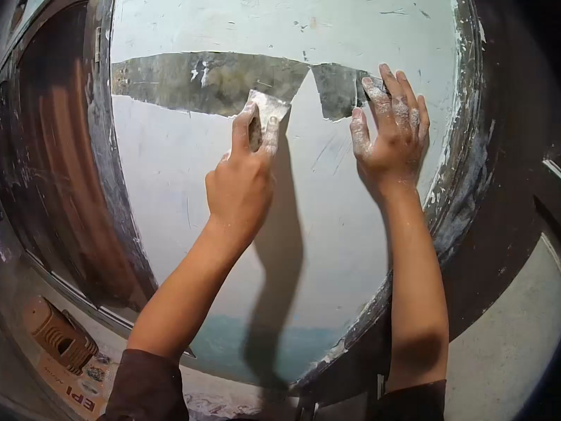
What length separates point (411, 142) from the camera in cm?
23.1

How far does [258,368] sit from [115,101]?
1138mm

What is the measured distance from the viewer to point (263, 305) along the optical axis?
515 mm

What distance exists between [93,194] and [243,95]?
99.0cm

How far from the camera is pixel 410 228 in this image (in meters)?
0.238

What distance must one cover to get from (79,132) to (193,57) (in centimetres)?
84.6

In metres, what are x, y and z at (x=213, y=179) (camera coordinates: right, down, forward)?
(-0.078, -0.038, 0.245)

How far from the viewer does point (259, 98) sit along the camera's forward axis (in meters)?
0.262

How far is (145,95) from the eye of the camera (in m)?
0.266

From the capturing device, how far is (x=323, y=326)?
1.753ft

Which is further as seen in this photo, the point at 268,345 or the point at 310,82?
the point at 268,345

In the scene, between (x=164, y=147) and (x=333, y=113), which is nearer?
(x=333, y=113)

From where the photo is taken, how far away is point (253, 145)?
0.273 metres

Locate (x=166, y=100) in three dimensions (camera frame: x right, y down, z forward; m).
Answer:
(-0.173, -0.176, 0.271)

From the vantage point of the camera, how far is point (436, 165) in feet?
0.896

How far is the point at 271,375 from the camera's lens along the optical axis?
0.872 meters

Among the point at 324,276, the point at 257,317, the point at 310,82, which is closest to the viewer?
the point at 310,82

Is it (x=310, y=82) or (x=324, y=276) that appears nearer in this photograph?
(x=310, y=82)

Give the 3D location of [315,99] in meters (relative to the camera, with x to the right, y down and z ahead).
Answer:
(0.050, -0.147, 0.258)

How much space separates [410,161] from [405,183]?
0.030 meters

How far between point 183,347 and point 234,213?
214 mm

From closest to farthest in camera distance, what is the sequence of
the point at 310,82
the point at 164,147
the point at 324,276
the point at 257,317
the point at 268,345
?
the point at 310,82 → the point at 164,147 → the point at 324,276 → the point at 257,317 → the point at 268,345

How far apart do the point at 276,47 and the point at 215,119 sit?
138 millimetres
